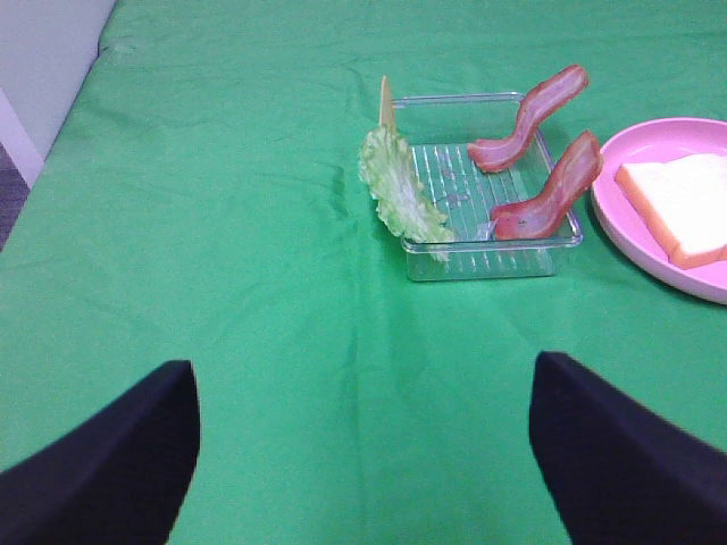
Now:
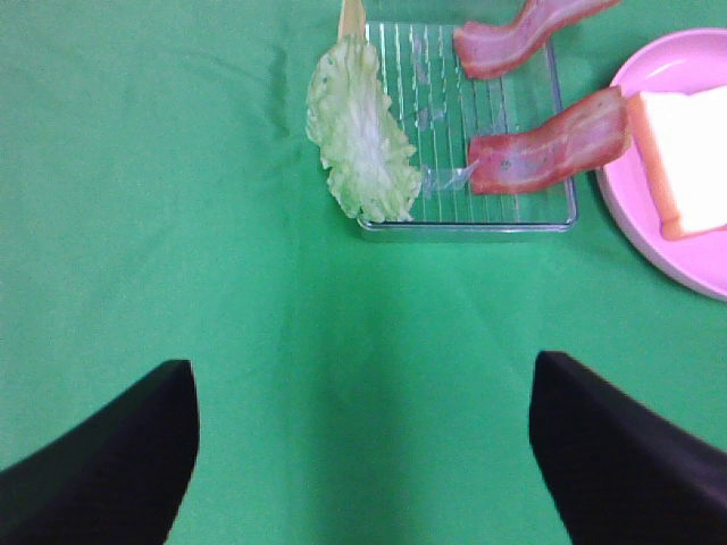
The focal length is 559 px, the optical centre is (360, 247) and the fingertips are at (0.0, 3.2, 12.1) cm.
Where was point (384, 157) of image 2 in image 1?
[421, 214]
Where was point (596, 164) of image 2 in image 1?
[584, 186]
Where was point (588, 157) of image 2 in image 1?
[578, 185]
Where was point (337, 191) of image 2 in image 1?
[384, 218]
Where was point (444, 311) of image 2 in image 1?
[487, 330]
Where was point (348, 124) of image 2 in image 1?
[390, 181]
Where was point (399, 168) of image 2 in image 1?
[434, 225]
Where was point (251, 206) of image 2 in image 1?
[320, 264]
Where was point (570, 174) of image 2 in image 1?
[569, 205]
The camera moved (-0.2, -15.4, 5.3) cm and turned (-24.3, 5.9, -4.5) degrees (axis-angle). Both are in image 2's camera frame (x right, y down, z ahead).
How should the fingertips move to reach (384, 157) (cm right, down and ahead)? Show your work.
In image 1: (421, 214)
Lens distortion: small
Corrected for the turn = (421, 214) rotated by (24.3, -5.9, 4.5) degrees = (379, -42)
Parallax in y = -42 - 157 = -199 px
Pixels from centre = -42 - 247 = -289 px
Depth = (focal length * move down - pixels from centre * move ahead) / parallax = (559 * (-15.4) - (-289) * 5.3) / (-199) = (-8608.6 - (-1531.7)) / (-199) = -7076.9 / (-199) = 35.6 cm
Right of the camera = (x - centre x) * depth / focal length = (384 - 360) * 35.6 / 559 = 1.5 cm
Down from the camera = (y - centre y) * depth / focal length = (157 - 247) * 35.6 / 559 = -5.7 cm
From the fingertips = (right, down, depth) - fingertips = (1.5, -5.7, 35.6) - (0.0, 3.2, 12.1) = (1.5, -8.9, 23.5) cm
Is that point where the fingertips would close? no
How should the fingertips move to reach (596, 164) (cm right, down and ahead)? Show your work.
In image 1: (584, 186)
Lens distortion: small
Corrected for the turn = (584, 186) rotated by (24.3, -5.9, 4.5) degrees = (560, -56)
Parallax in y = -56 - 164 = -220 px
Pixels from centre = -56 - 247 = -303 px
Depth = (focal length * move down - pixels from centre * move ahead) / parallax = (559 * (-15.4) - (-303) * 5.3) / (-220) = (-8608.6 - (-1605.9)) / (-220) = -7002.7 / (-220) = 31.8 cm
Right of the camera = (x - centre x) * depth / focal length = (596 - 360) * 31.8 / 559 = 13.4 cm
Down from the camera = (y - centre y) * depth / focal length = (164 - 247) * 31.8 / 559 = -4.7 cm
From the fingertips = (right, down, depth) - fingertips = (13.4, -4.7, 31.8) - (0.0, 3.2, 12.1) = (13.4, -7.9, 19.7) cm
Is that point where the fingertips would close? no
